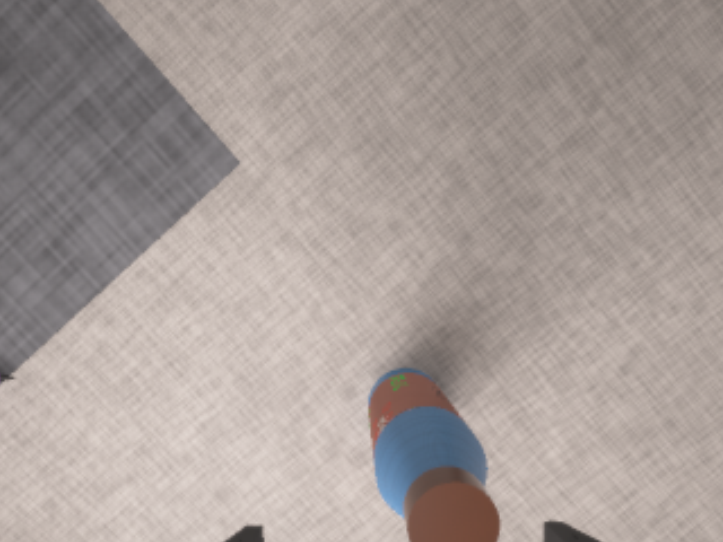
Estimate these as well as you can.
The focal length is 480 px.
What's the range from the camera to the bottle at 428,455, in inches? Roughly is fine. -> Around 7 inches.
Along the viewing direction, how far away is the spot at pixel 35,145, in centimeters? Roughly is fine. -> Close to 29 centimeters.
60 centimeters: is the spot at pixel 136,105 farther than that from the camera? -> No
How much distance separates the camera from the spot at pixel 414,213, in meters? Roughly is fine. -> Its depth is about 0.29 meters.
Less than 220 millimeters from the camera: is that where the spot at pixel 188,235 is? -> No
